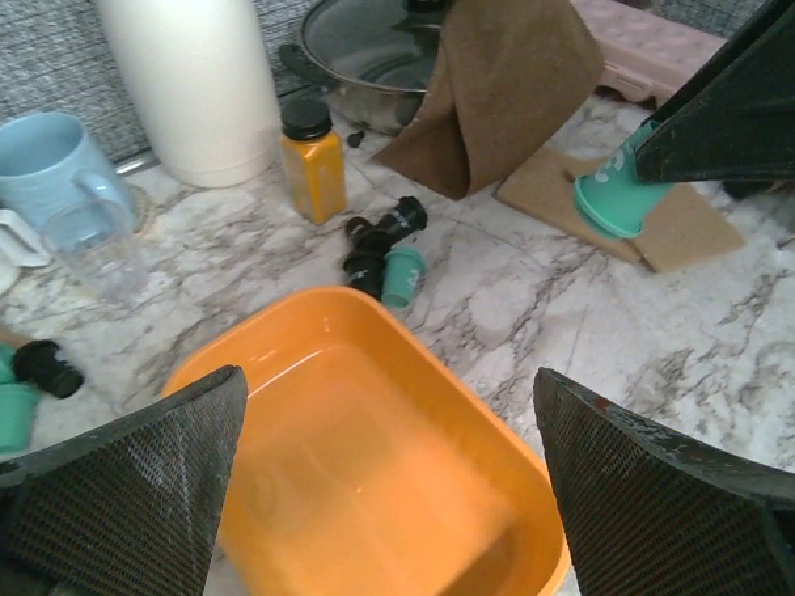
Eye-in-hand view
What's the left-right separation from the fingertips to the coarse brown cloth at (x=519, y=62)?
a) right: 5.0 inches
b) left: 5.0 inches
=> a
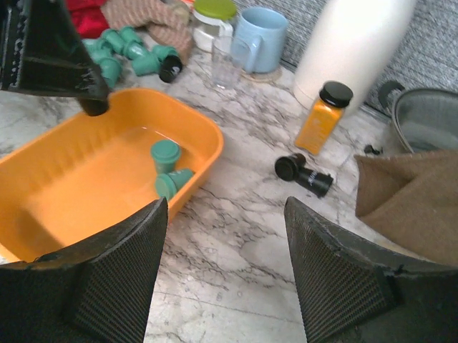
What's the left-right separation from the fingertips to the brown cloth at (x=408, y=191)?
a) left: 8.8 inches
b) right: 8.8 inches
=> b
